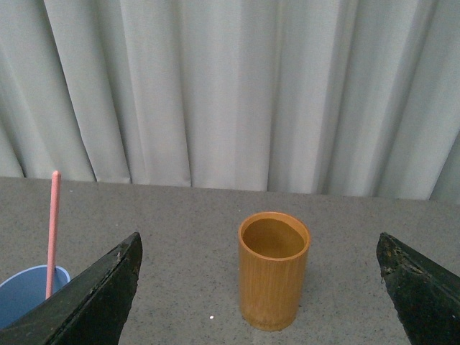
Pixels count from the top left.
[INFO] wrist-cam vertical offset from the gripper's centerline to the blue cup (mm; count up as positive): -192
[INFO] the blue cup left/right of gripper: left
